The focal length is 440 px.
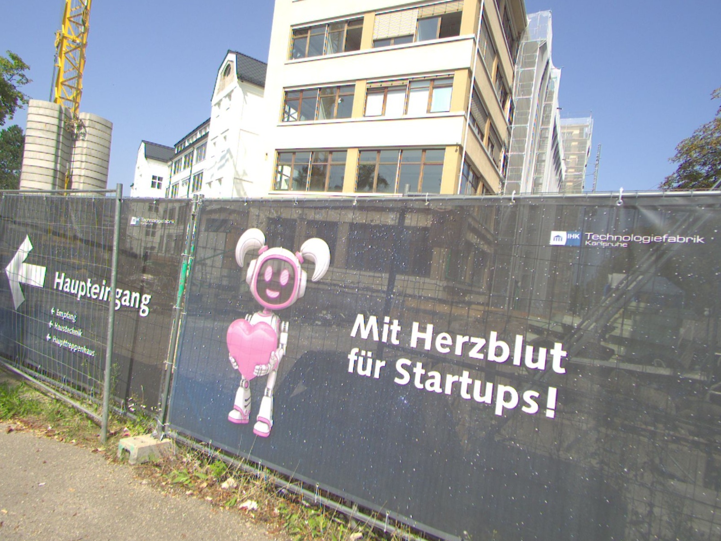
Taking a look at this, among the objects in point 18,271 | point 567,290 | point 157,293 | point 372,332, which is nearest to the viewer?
point 567,290

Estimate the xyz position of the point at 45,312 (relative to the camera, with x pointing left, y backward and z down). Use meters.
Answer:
(3.20, -4.41, 0.41)

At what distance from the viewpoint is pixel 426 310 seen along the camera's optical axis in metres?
2.50

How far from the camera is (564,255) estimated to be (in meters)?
2.20

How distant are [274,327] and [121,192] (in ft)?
5.49

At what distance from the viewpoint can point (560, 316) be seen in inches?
85.9

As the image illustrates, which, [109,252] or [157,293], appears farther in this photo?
[109,252]

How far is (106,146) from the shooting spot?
61.8 ft

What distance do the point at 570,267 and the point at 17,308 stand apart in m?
5.50

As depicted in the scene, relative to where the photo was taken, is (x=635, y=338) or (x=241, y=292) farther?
(x=241, y=292)

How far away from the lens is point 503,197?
7.84 ft

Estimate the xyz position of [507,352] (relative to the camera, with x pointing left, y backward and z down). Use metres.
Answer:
(-0.73, -2.24, 0.40)

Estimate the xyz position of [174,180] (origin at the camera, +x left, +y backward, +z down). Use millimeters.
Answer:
(30237, -71682, -14039)

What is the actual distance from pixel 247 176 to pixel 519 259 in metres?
40.2

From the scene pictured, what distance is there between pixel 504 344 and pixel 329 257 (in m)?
1.20

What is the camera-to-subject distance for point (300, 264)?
2987mm

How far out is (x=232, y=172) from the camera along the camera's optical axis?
129 ft

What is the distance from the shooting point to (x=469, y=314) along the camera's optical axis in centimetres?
238

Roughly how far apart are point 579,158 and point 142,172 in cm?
8430

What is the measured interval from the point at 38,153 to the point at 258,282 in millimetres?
19051

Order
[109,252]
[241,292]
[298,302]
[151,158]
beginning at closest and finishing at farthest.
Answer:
1. [298,302]
2. [241,292]
3. [109,252]
4. [151,158]

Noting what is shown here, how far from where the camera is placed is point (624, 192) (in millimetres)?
2078

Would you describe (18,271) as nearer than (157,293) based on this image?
No
